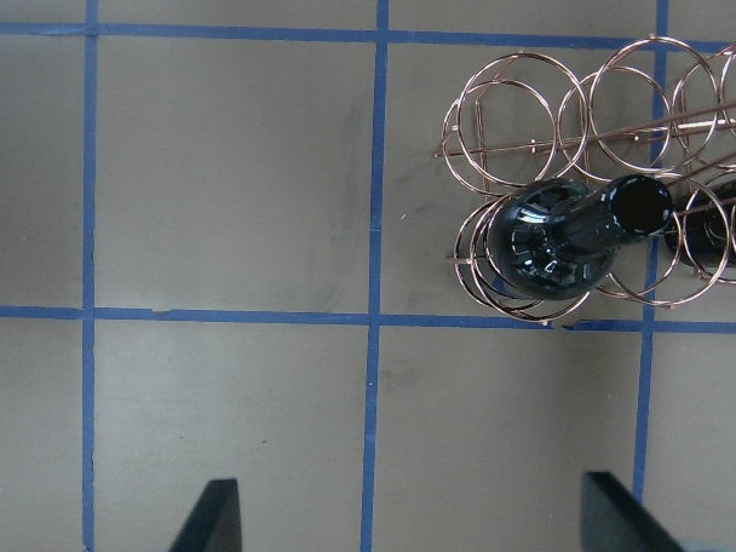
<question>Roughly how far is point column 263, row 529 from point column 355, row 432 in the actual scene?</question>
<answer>Roughly 11.9 centimeters</answer>
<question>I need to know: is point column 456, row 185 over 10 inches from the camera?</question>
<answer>Yes</answer>
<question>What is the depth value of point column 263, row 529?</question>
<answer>Roughly 49.1 centimeters</answer>
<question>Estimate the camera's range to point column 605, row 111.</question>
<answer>Roughly 47.5 centimeters</answer>
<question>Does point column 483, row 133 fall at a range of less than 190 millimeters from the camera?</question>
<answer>No</answer>
